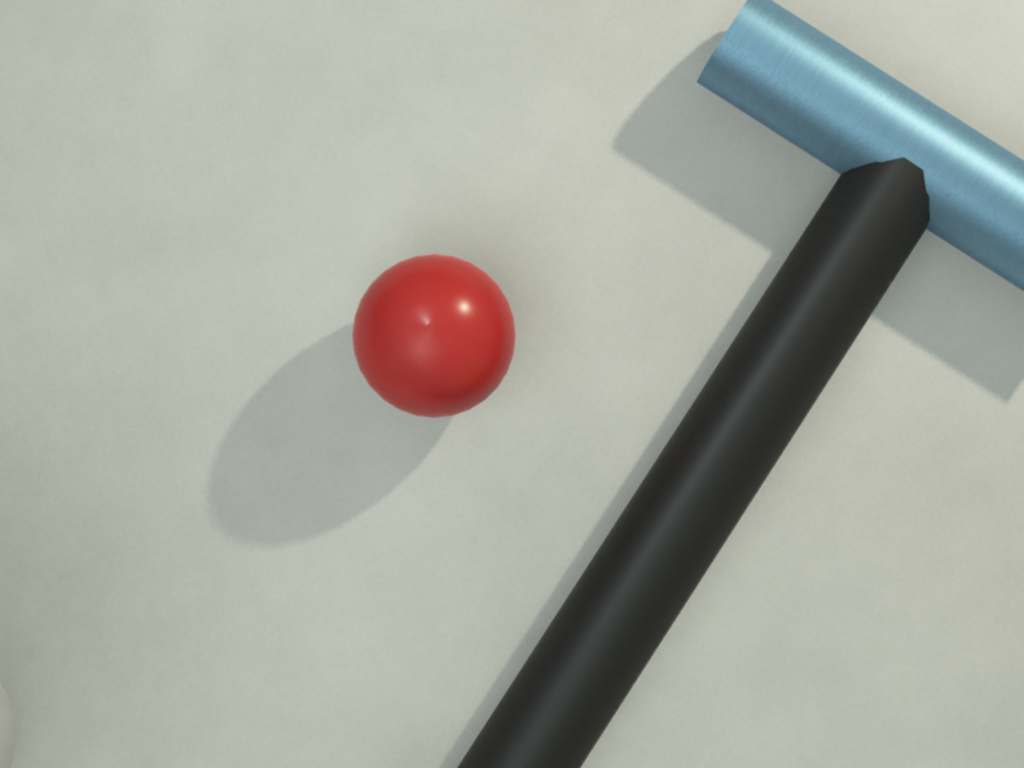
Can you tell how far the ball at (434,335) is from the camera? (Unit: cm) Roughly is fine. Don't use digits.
Forty-one centimetres.
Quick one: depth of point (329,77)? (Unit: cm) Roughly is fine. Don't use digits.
Forty-five centimetres.
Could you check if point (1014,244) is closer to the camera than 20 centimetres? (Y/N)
N.
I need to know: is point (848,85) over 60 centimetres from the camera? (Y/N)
N.
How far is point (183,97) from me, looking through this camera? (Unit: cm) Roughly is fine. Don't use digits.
Forty-five centimetres.
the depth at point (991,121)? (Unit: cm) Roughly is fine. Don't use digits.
Forty-five centimetres.
